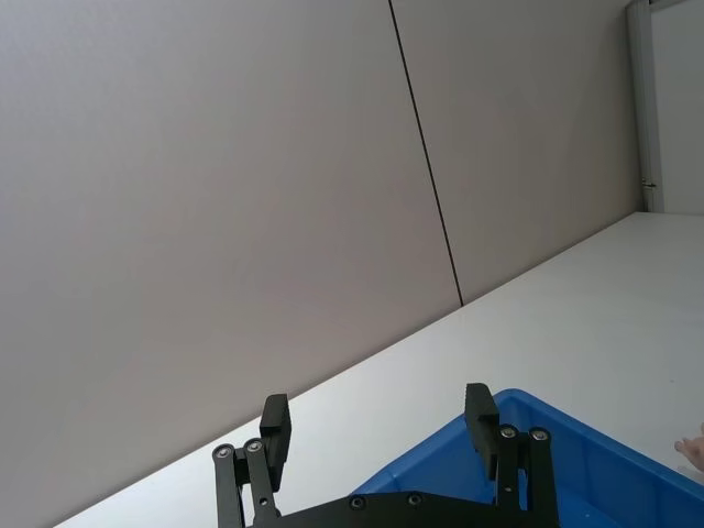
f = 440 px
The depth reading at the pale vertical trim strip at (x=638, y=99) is 677 mm.
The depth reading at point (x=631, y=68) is 722 mm.
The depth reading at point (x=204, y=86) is 452 mm.
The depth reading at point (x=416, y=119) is 574 mm.
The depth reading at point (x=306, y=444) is 457 mm.
